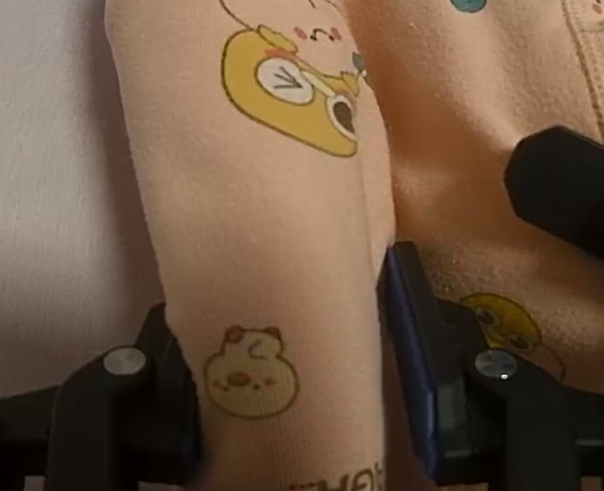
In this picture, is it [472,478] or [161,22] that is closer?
[472,478]

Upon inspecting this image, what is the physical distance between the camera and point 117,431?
0.231 ft

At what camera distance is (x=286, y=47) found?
0.316 feet

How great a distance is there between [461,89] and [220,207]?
56 mm

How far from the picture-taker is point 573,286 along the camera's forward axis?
0.103 m

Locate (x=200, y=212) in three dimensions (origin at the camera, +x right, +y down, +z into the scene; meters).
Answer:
(-0.016, -0.005, 0.085)

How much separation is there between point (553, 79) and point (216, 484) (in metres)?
0.097

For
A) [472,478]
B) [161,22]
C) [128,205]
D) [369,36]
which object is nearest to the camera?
[472,478]

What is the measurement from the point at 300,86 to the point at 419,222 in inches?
1.53

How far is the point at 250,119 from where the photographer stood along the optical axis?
0.088 meters

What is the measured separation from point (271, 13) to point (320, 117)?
0.077 ft

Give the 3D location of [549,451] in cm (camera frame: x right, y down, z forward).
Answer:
(3.1, 2.8, 6.4)

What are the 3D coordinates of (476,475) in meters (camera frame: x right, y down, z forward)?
(0.024, 0.034, 0.072)

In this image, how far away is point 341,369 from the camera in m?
0.081

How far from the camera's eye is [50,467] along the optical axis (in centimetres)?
6.3

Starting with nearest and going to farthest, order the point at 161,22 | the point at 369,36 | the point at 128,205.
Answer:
1. the point at 161,22
2. the point at 369,36
3. the point at 128,205

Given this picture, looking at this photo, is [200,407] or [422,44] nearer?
[200,407]

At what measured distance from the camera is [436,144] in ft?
0.364

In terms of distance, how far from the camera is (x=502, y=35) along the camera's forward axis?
10.8cm

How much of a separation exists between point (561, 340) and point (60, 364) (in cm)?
10.7

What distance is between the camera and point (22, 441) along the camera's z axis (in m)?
0.070

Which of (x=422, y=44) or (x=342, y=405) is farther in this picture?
(x=422, y=44)

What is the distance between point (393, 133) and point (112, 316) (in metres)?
0.077
